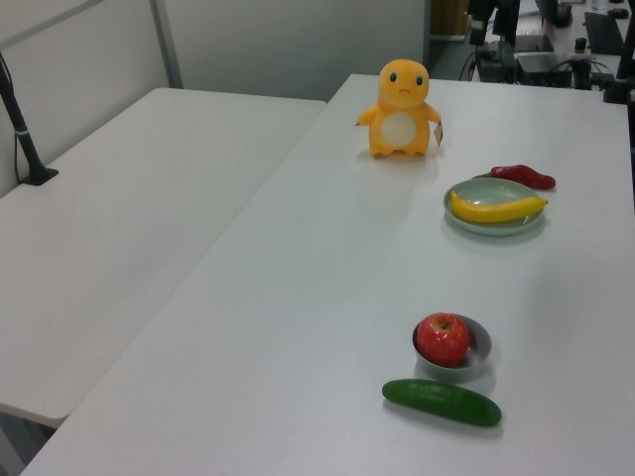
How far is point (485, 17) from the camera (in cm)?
89.6
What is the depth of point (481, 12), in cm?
87.9
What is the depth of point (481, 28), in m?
0.909
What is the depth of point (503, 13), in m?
0.975
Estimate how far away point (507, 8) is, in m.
0.970
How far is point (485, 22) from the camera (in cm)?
90.6
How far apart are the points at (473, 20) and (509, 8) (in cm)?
10.2
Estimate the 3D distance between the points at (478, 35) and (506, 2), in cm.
11.2
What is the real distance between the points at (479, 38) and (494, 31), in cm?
9.8
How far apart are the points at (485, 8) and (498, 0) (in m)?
0.035
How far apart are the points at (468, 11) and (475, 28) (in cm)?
3.2
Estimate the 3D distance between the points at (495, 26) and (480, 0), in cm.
9.9
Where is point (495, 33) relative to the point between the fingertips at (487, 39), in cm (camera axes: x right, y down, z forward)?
2.2, -2.0, 3.2
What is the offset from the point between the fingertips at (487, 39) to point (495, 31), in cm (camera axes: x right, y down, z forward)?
2.2, -2.3, 3.1
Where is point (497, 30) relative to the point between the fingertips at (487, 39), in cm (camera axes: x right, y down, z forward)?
2.4, -2.4, 2.8
